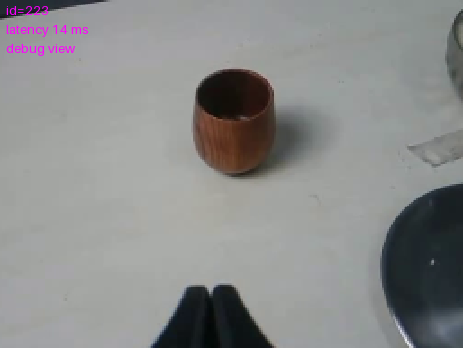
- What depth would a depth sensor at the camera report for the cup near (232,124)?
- 36.1 cm
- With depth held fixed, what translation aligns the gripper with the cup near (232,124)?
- Right 2.0 cm, up 0.2 cm
